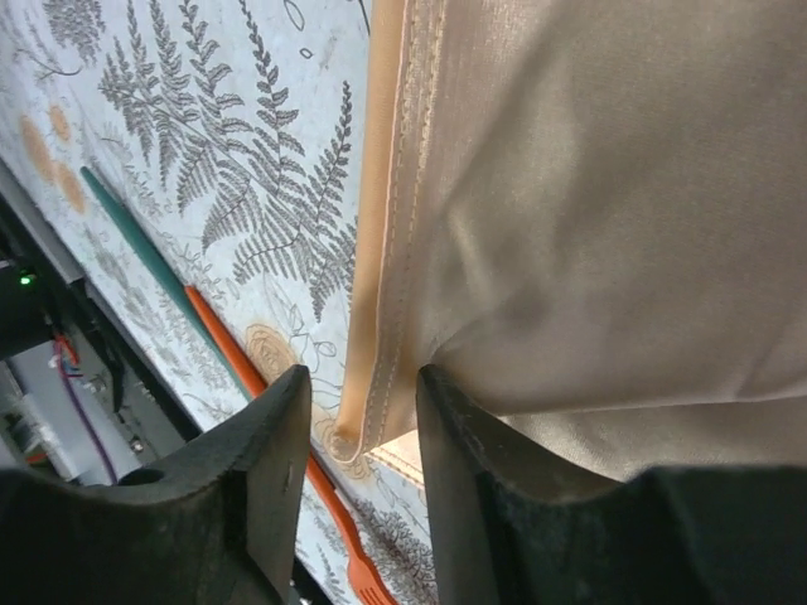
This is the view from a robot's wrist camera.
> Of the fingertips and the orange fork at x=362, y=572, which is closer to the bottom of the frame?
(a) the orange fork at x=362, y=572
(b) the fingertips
a
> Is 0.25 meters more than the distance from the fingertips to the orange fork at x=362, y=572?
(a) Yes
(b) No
a
